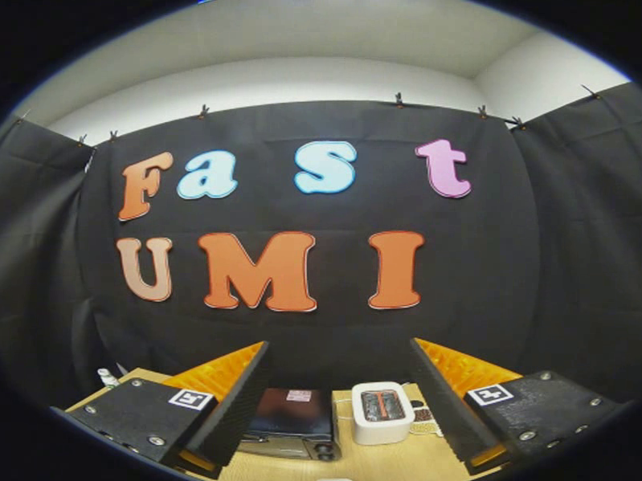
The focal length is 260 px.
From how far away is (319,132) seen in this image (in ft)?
2.655

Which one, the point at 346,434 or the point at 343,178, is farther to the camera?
the point at 343,178

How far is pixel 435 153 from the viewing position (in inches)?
30.90

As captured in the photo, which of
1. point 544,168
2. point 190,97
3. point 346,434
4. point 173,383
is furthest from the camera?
point 190,97

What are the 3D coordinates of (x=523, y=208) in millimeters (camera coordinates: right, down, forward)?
(731, -149, 746)

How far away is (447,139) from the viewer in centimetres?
79.9

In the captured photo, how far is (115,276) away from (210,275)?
0.486 meters

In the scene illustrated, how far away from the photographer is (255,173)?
2.622 feet

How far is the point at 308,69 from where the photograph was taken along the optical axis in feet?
4.136

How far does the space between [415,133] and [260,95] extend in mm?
933

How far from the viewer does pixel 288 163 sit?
0.799 meters

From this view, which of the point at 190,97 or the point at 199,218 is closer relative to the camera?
the point at 199,218

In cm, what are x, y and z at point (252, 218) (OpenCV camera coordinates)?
(-21.0, -8.0, 78.7)

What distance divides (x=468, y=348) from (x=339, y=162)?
82.6 cm

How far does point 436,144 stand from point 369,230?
430 millimetres

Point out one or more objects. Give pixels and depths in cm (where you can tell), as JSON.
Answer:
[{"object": "wooden table", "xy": [381, 464]}, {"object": "white pop-up toaster", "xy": [383, 413], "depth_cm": 45.7}, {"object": "dark toaster oven", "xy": [292, 425], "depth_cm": 40.8}]

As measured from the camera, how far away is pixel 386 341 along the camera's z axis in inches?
29.07

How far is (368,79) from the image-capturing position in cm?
126.1
